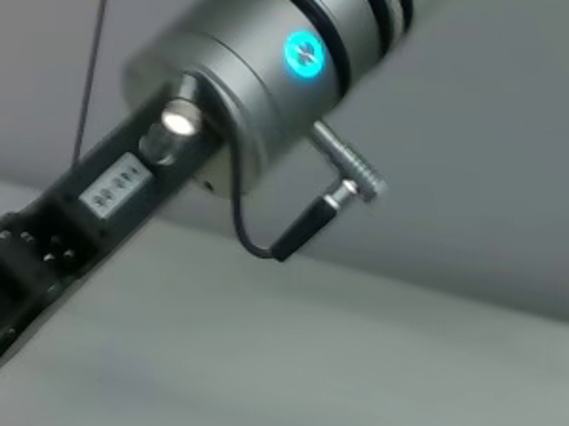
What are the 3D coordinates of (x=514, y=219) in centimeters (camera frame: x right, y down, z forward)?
(15.4, 0.5, 79.0)

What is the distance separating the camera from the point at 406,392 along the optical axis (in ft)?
1.983

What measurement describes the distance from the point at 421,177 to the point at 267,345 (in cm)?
21.5

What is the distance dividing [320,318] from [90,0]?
0.264 m

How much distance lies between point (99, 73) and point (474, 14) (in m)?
0.246

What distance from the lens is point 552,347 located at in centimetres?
71.9

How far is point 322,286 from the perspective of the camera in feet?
2.396

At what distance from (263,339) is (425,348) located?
0.333 ft

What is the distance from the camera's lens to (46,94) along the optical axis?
0.786 m

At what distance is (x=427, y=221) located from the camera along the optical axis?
794mm

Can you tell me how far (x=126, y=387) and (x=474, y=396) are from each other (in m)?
0.195

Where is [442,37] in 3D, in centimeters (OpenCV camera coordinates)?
(10.0, -11.1, 76.0)

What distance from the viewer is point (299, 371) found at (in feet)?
1.963

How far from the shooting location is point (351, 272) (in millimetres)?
767

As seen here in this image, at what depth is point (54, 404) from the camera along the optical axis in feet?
1.649

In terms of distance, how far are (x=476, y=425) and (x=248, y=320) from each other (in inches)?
5.60

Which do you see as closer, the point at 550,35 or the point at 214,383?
the point at 214,383

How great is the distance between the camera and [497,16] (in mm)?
755

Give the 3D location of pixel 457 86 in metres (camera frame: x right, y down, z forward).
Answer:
(0.111, -0.081, 0.768)
